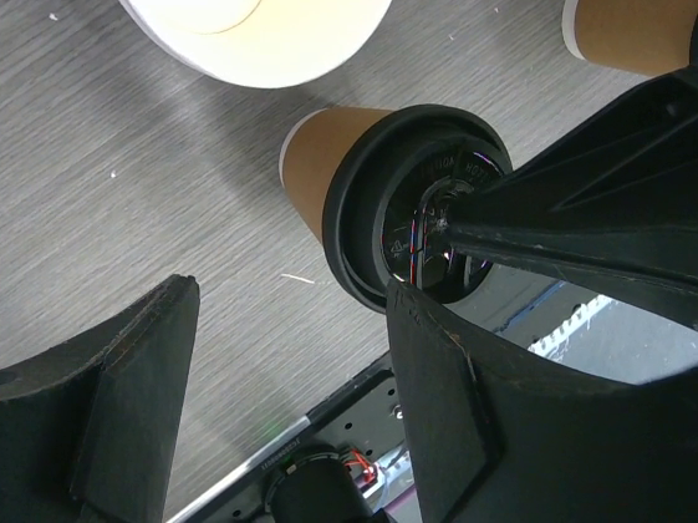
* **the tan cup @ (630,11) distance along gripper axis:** 0.17m
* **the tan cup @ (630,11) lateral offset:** right 0.18m
